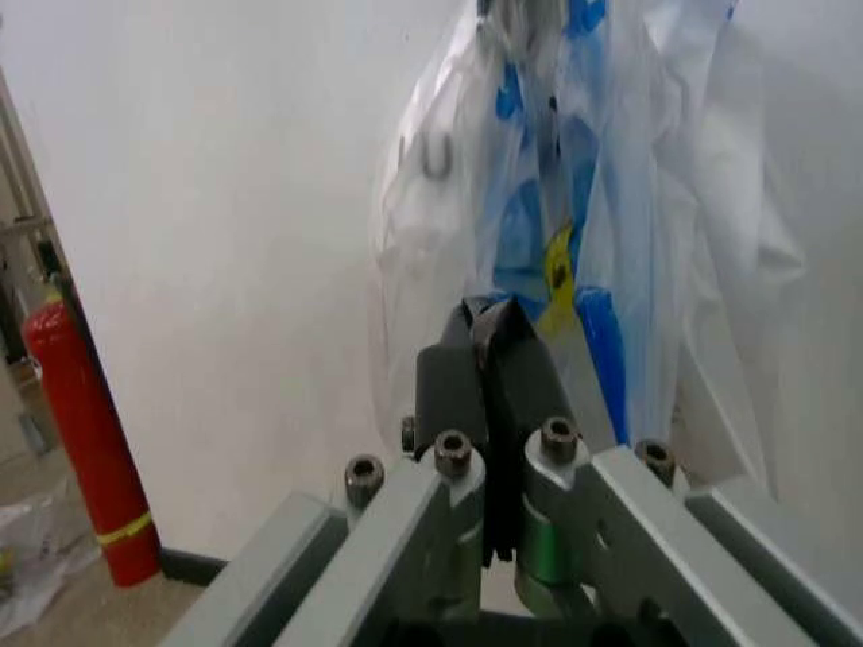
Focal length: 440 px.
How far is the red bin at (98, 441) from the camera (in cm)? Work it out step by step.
Actual size ≈ 10.2 cm
Edges: (67, 453), (122, 433)
Size in pixels = sqrt((122 - 67)^2 + (453 - 433)^2) = 59 px
Depth = focal length * actual size / size in pixels = 440 * 10.2 / 59 = 76.1 cm
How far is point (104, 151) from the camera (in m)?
0.612
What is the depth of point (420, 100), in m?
0.395
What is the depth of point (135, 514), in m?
0.818
